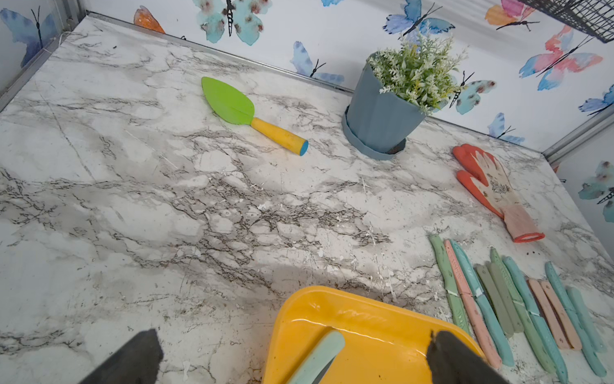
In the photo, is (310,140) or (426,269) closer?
(426,269)

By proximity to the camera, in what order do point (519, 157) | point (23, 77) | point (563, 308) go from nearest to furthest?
1. point (23, 77)
2. point (563, 308)
3. point (519, 157)

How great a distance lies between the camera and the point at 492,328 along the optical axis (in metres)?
0.40

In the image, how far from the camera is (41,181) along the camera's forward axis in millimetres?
298

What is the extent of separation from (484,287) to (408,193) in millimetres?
172

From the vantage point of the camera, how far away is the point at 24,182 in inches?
11.45

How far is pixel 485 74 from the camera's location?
2.102 ft

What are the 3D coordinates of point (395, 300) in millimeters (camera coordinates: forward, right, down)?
(381, 116, 136)

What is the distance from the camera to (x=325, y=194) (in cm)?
43.6

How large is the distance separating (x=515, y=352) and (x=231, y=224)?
42.3 cm

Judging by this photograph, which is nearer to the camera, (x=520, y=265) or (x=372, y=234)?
(x=372, y=234)

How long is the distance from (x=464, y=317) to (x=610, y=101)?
2.290 feet

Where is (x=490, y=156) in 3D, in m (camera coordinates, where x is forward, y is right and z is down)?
(0.618, 0.389, -0.072)

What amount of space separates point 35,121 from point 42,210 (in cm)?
12.9

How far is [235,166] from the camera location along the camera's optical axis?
404 mm

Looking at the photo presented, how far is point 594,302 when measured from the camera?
519 mm

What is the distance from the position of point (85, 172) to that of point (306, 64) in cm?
45.8

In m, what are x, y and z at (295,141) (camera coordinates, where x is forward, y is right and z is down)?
(0.431, -0.020, -0.073)

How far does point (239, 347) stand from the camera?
0.944 ft

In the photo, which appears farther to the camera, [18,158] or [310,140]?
[310,140]

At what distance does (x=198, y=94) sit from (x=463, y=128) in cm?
62.1

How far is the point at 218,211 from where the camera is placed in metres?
0.36

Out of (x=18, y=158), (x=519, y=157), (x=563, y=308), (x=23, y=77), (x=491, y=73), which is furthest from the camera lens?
(x=519, y=157)
